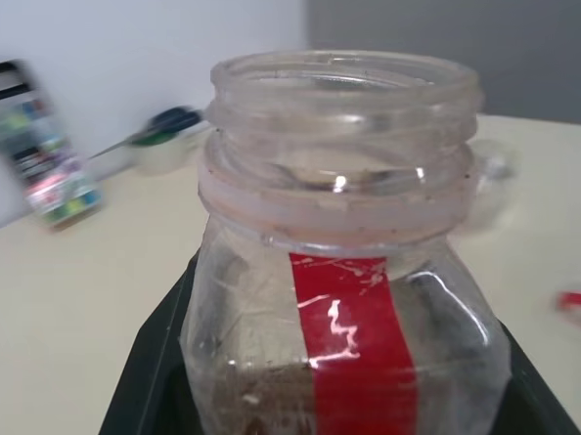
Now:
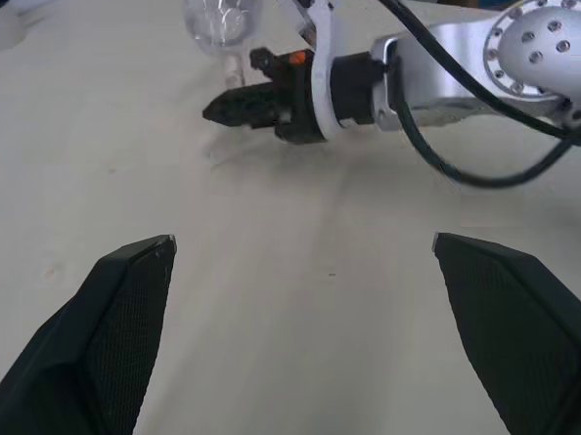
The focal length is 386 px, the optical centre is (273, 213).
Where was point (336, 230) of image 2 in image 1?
out of view
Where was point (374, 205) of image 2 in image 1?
out of view
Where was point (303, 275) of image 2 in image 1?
out of view
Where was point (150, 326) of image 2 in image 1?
on the gripper
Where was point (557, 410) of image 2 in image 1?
on the gripper
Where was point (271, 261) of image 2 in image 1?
out of view
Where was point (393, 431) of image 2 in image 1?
out of view
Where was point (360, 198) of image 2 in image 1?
out of view
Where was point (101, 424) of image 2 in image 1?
on the gripper
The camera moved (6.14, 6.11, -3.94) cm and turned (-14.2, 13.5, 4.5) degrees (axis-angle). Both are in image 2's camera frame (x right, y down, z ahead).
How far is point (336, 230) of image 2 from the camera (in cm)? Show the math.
Same point in image 1: out of view, so can't triangulate
Depth ≈ 28.3 cm
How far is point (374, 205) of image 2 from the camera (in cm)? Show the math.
Same point in image 1: out of view, so can't triangulate
Depth ≈ 29.8 cm
